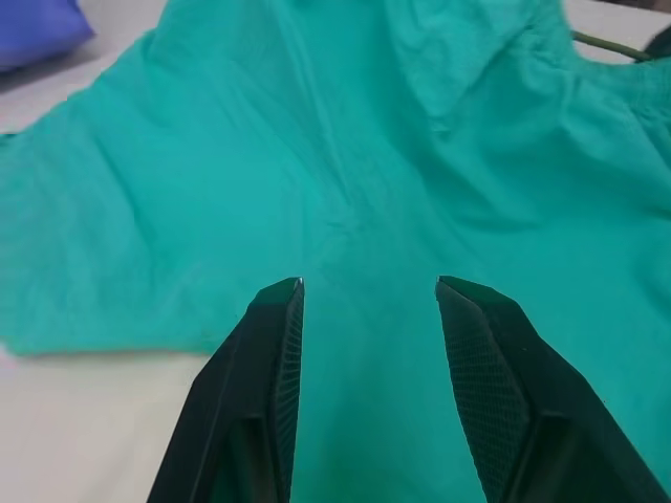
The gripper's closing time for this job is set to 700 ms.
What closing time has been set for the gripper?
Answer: The gripper's closing time is set to 700 ms.
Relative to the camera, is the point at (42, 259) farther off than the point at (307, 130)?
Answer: Nope.
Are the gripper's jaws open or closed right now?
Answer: The gripper is open, with a clear gap between its two jaws.
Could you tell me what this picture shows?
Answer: Two dark gripper jaws are held over a piece of teal-green fabric spread on a pale surface, with part of a blue-purple object in the upper left corner.
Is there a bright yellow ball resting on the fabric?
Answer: No, there is no ball on the fabric.
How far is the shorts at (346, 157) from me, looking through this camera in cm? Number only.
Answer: 23.0
